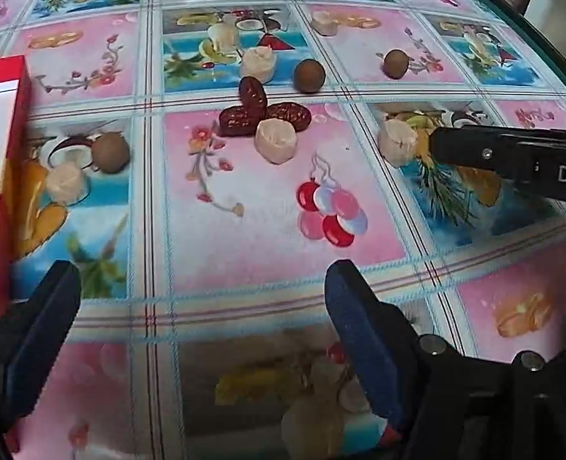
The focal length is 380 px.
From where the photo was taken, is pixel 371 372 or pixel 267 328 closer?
pixel 371 372

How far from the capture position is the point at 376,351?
0.280 feet

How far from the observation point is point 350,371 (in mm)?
165

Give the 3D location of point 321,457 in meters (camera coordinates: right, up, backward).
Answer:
(0.021, -0.098, -0.144)

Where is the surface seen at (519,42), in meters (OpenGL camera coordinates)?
(0.330, 0.221, -0.394)

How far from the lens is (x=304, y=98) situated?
0.861 ft

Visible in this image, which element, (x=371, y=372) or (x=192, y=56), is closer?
(x=371, y=372)

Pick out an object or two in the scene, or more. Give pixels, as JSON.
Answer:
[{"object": "red tray", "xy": [5, 154]}]

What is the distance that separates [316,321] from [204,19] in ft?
0.905

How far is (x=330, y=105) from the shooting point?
262mm

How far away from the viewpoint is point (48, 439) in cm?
12.5

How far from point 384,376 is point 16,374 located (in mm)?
78

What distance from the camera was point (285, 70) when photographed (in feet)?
0.908

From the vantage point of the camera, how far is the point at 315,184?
0.222 meters

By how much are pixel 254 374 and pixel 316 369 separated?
0.027m

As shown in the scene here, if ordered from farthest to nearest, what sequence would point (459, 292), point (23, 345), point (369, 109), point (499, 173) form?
1. point (369, 109)
2. point (459, 292)
3. point (499, 173)
4. point (23, 345)

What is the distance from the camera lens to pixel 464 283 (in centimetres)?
19.7

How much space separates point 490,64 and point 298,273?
327 mm
